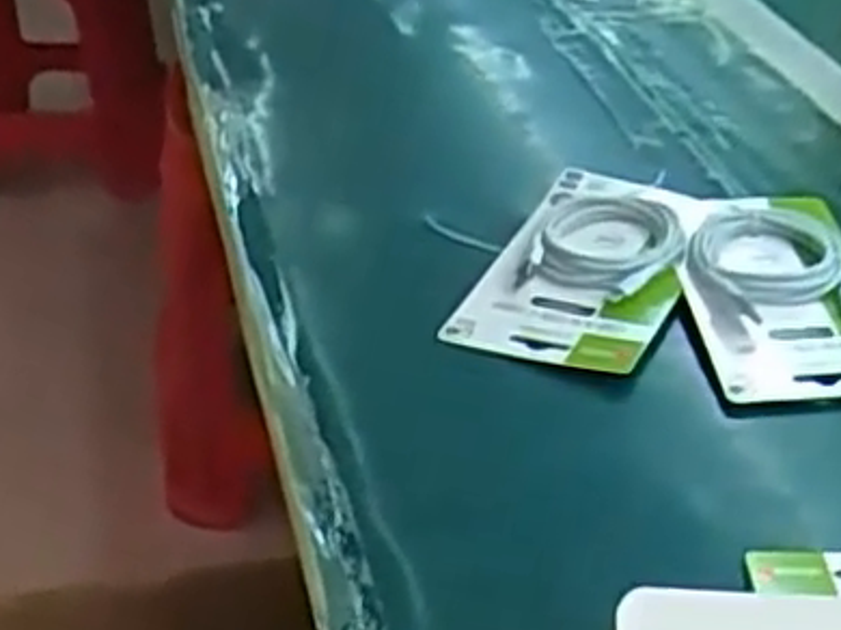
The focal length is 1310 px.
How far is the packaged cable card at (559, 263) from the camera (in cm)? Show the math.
Opposite edges: (439, 338), (697, 202)
Physical size ≈ 15.3 cm
Size in pixels = √((697 − 439)² + (338 − 202)²) = 292 px
Depth = focal length × physical size ÷ size in pixels = 1310 × 15.3 ÷ 292 = 68.6 cm
